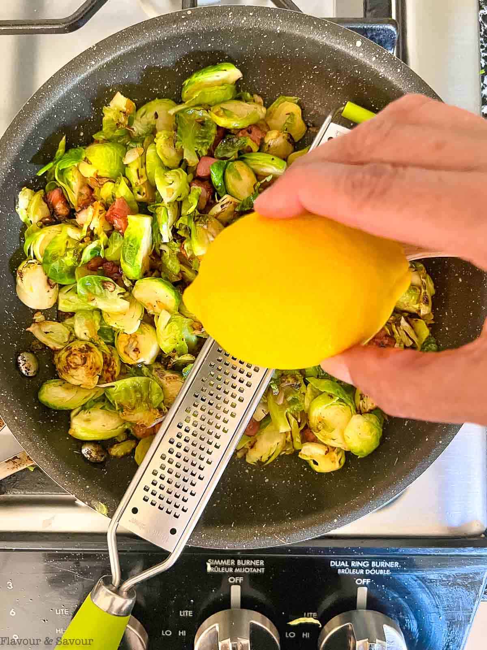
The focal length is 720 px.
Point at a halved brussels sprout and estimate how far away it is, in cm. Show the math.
Pixel: (65, 395)
Endpoints: (37, 394), (102, 395)
Size in the image = √((102 - 37)² + (395 - 394)²) = 65 px
Actual size ≈ 3.5 cm
Distance = focal length × actual size / size in the image = 720 × 3.5 / 65 = 38.8 cm
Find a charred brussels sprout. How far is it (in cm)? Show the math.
Pixel: (35, 286)
Endpoints: (22, 262), (48, 308)
Size in the image = √((48 - 22)² + (308 - 262)²) = 53 px
Actual size ≈ 2.9 cm
Distance = focal length × actual size / size in the image = 720 × 2.9 / 53 = 39.4 cm
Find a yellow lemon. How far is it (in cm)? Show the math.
Pixel: (296, 289)
Endpoints: (183, 298), (409, 277)
Size in the image = √((409 - 183)² + (298 - 277)²) = 227 px
Actual size ≈ 9.5 cm
Distance = focal length × actual size / size in the image = 720 × 9.5 / 227 = 30.1 cm
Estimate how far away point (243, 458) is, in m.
0.41
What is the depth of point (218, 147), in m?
0.40
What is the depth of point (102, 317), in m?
0.40
